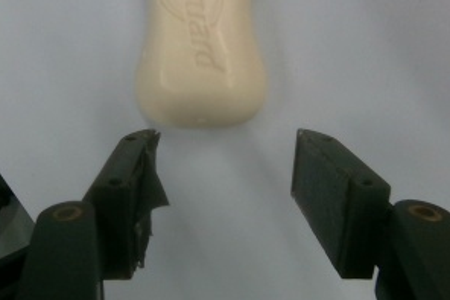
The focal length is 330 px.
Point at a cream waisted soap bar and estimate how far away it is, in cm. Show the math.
Location: (201, 40)
Opposite edges: (146, 38), (254, 38)
Apparent size = 254 - 146 = 108 px
Real size ~ 4.1 cm
Distance = focal length * real size / apparent size = 330 * 4.1 / 108 = 12.5 cm
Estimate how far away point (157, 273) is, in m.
0.160
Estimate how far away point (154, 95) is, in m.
0.126
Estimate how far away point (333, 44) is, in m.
0.141
